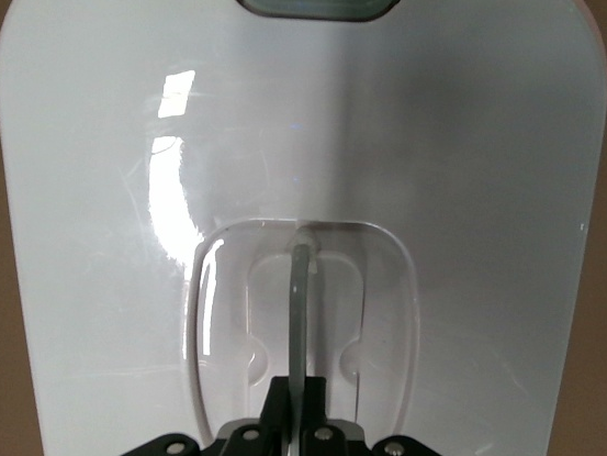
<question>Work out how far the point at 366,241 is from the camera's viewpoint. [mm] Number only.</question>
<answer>202</answer>
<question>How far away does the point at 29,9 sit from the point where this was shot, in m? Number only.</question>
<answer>0.182</answer>
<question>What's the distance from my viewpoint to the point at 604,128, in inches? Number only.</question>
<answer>7.6</answer>
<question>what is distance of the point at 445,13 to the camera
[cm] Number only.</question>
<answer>17.9</answer>
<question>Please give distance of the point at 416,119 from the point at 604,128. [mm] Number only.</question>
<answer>91</answer>
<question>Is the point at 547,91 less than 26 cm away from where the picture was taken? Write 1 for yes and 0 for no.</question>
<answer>1</answer>
